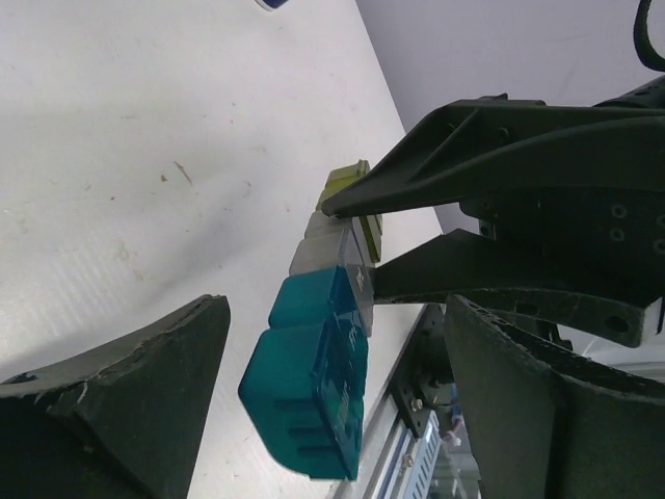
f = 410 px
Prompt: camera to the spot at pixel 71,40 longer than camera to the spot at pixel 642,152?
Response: yes

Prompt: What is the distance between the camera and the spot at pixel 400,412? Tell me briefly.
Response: The camera is 39.9 cm from the spot at pixel 400,412.

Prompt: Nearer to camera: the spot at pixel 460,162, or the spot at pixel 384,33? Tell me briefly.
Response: the spot at pixel 460,162

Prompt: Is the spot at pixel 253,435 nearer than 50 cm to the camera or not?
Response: yes

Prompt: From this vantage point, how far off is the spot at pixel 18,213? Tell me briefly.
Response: I'd say 16.3 cm.

